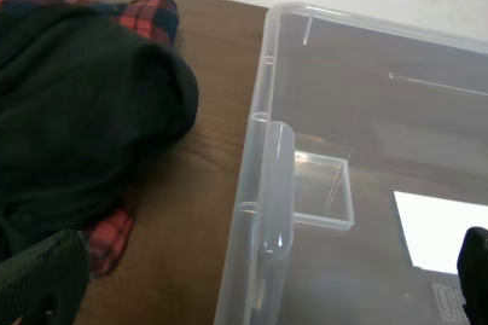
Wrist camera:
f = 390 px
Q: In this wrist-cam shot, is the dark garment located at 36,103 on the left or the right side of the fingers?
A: left
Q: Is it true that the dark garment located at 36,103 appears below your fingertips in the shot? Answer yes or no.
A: no
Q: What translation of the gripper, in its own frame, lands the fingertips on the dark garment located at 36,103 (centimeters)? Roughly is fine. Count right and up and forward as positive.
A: (-14, -3, 14)
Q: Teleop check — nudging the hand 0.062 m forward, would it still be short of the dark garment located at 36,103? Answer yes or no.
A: yes
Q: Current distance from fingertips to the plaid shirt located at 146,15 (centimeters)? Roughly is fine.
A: 33
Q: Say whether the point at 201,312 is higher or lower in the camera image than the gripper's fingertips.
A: lower
